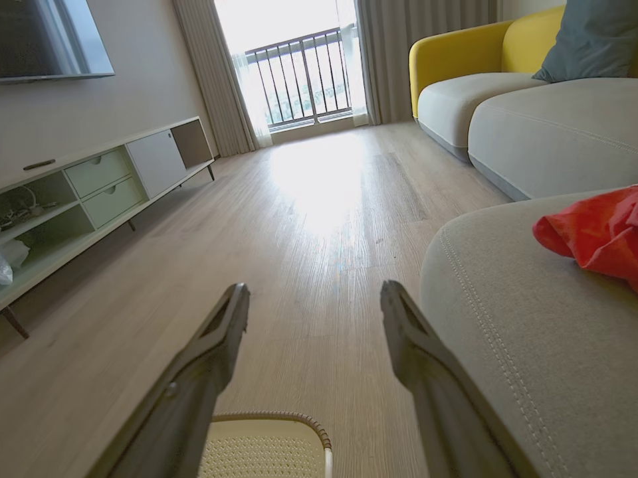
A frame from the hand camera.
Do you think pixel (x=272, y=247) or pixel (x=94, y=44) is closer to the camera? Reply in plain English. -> I'd say pixel (x=272, y=247).
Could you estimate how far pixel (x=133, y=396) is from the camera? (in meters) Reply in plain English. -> Depth: 0.76 m.
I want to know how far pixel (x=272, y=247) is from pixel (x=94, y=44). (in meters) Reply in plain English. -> Estimated: 1.76 m.
